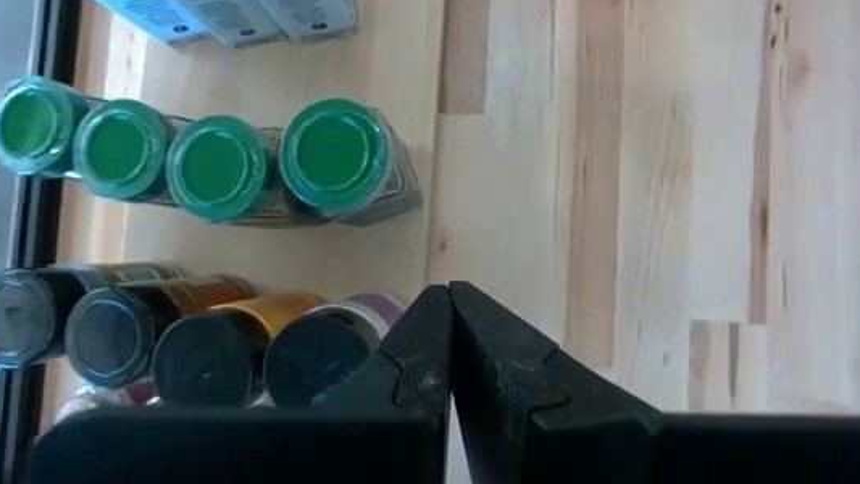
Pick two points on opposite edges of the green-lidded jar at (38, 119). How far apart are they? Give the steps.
Actual span ≈ 4.4 cm
Edge pixels: (19, 173), (52, 81)
Span in the image = √((52 - 19)² + (173 - 81)²) = 98 px
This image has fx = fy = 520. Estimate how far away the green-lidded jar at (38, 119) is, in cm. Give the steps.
Depth = focal length × actual span / span in the image = 520 × 4.4 / 98 = 23.3 cm
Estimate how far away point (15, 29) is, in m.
1.359
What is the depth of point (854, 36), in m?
0.315
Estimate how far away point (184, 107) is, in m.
0.337
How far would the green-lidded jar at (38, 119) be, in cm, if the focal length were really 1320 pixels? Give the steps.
Depth = focal length × actual span / span in the image = 1320 × 4.4 / 98 = 59.3 cm
